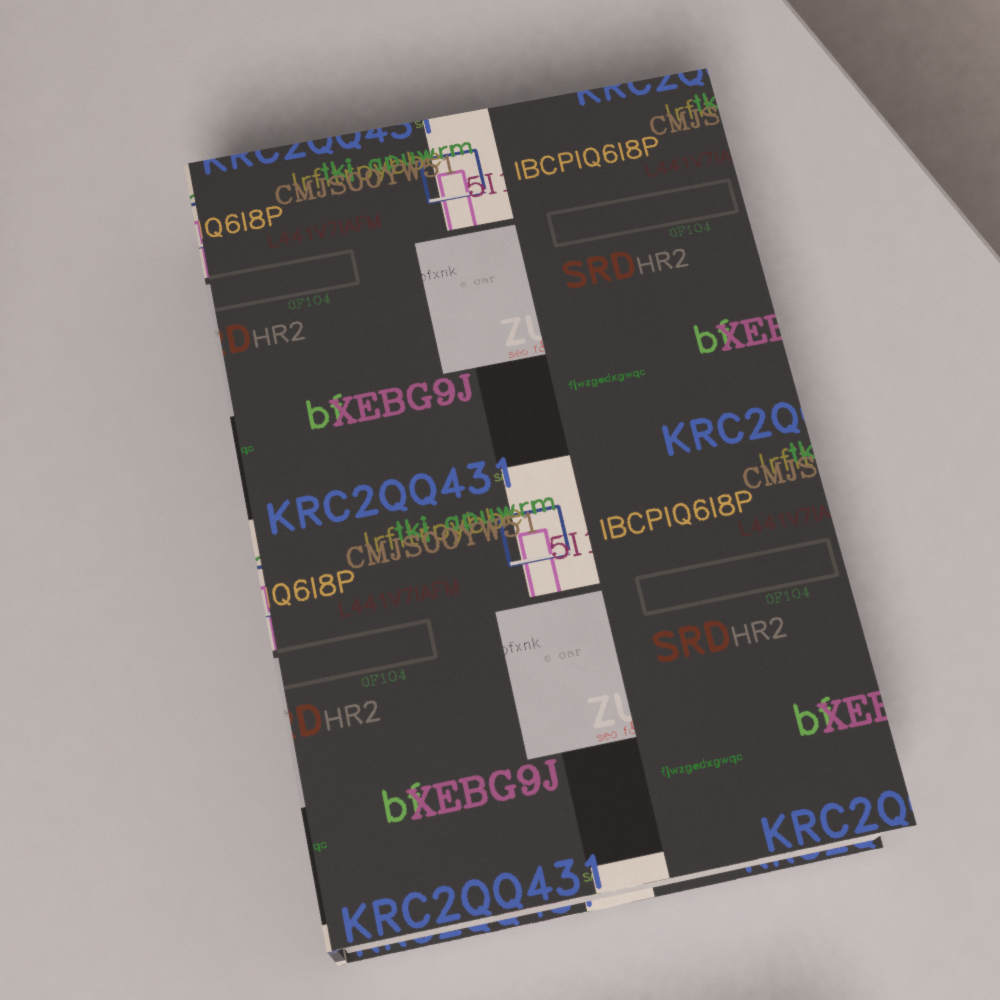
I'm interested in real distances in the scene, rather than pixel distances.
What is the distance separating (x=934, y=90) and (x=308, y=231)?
400mm

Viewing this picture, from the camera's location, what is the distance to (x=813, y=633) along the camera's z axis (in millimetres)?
396

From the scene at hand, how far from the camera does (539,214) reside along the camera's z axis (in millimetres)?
424

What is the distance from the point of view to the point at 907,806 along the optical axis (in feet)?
1.26

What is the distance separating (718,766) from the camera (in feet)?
1.27

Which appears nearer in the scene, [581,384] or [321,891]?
[321,891]

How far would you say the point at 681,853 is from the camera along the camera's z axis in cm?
38.2

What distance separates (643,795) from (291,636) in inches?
3.06

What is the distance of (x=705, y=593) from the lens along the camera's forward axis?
1.306ft

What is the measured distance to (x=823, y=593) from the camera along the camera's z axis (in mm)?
398

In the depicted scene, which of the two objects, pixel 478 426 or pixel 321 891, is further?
pixel 478 426

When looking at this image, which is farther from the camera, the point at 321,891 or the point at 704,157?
the point at 704,157

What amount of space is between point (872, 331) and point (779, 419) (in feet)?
0.18

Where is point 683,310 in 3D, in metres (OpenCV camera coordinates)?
(0.039, -0.041, 0.417)

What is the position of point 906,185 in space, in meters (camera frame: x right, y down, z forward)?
(0.097, -0.075, 0.465)

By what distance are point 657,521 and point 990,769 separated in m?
0.09

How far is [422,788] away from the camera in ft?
1.26
